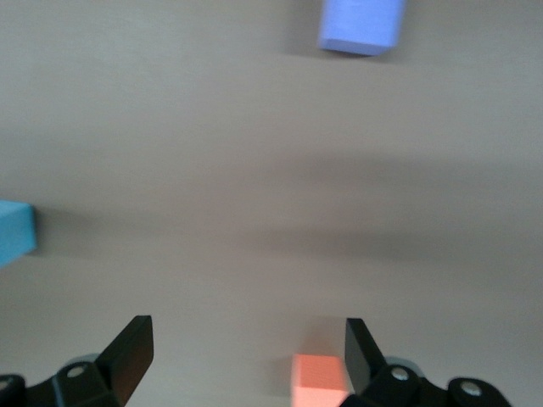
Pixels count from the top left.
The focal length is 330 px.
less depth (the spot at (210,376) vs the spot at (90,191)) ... The spot at (90,191)
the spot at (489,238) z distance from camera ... 397 millimeters
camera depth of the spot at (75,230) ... 412 millimeters
